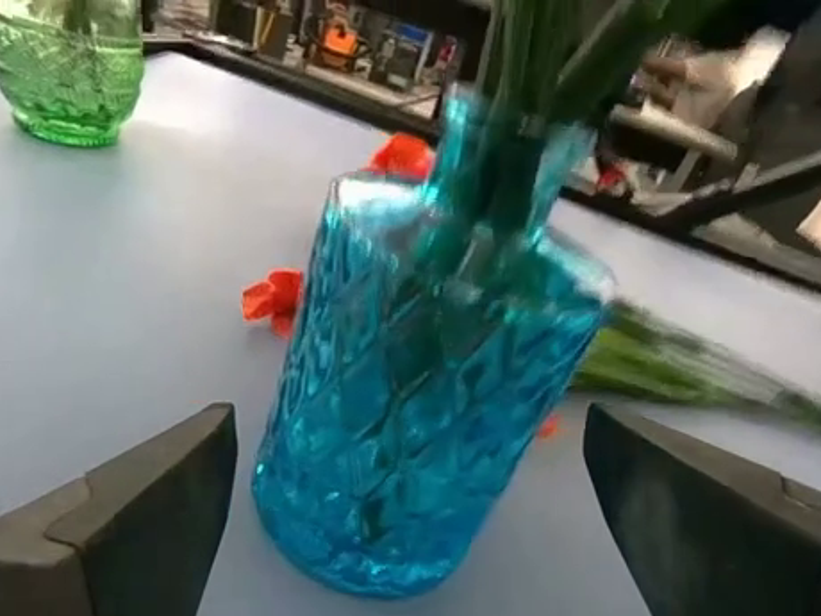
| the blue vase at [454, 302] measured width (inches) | 2 |
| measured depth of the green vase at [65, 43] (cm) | 29 |
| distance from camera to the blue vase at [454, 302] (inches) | 4 |
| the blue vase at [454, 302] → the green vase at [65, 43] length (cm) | 28 |
